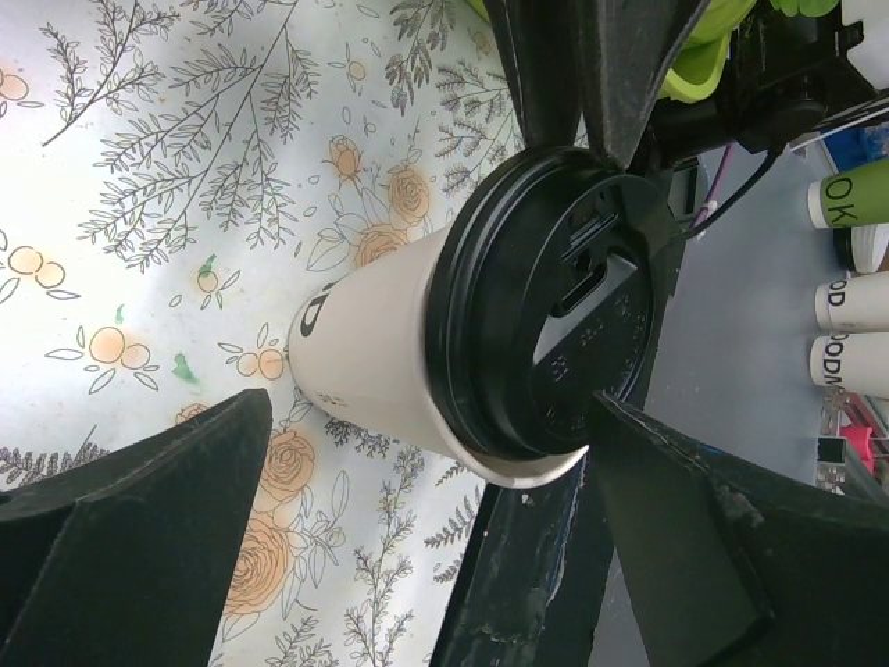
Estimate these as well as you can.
left/right distance from the fingertips to the black lid at (x=542, y=306)
Measure in cm.
2.8 centimeters to the right
Depth reading at the black lid at (x=542, y=306) in cm?
roughly 13.3 centimeters
